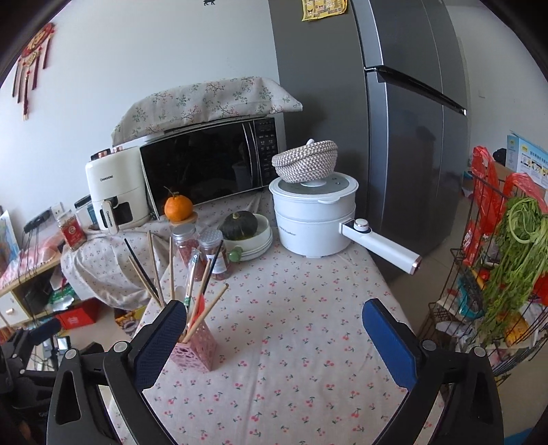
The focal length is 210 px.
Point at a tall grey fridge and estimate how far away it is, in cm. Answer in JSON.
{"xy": [375, 74], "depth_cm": 38.6}
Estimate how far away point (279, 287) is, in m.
0.489
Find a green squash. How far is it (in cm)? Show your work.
Position in the image: (240, 224)
Opposite edges: (234, 212), (243, 239)
Apparent size = sqrt((243 - 234)^2 + (239 - 212)^2) = 28 px
Real size ≈ 7.9 cm
Distance from the camera = focal length * real size / apparent size = 210 * 7.9 / 28 = 59.2 cm
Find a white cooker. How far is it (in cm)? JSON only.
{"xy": [314, 212], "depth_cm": 47.3}
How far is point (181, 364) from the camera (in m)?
0.309
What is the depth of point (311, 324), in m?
0.391
